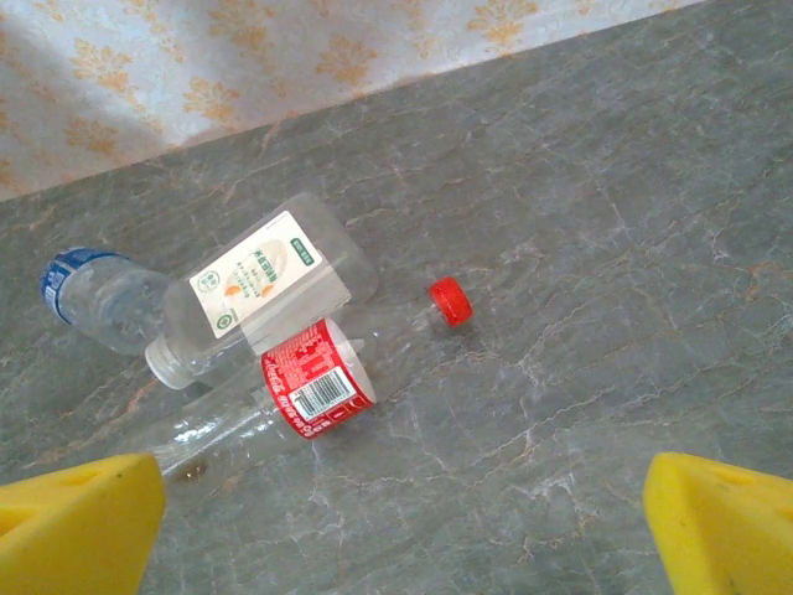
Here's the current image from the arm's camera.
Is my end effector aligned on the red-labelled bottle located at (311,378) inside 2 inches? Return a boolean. False
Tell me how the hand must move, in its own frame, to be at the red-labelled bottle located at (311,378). The hand-frame displacement from the fingertips to the red-labelled bottle located at (311,378) is 2.0 inches to the left, 3.6 inches down and 6.2 inches forward.
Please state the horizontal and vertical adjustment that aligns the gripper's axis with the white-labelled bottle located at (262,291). The alignment correction needed for the white-labelled bottle located at (262,291) in the gripper frame is 3.7 inches to the left and 2.7 inches down.
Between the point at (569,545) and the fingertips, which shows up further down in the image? In the image, the point at (569,545) appears further down.
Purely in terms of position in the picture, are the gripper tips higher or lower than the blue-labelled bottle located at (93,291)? The gripper tips are lower in the picture.
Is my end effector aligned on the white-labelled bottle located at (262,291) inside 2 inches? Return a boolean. False
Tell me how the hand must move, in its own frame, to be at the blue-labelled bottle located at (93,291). The TCP reaches the blue-labelled bottle located at (93,291) after a tool-frame translation of 8.6 inches to the left, 3.0 inches down and 9.4 inches forward.
